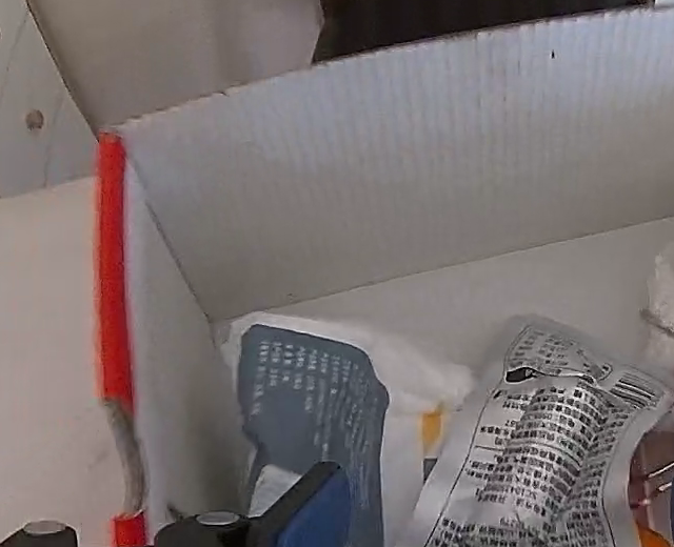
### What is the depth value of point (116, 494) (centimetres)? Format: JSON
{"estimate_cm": 27.1}

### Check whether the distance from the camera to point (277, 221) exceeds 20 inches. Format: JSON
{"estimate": false}

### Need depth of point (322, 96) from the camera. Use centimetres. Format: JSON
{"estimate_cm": 21.9}

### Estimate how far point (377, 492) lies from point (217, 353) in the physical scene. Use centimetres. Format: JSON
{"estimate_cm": 9.6}

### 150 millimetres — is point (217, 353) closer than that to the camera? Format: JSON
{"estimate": false}

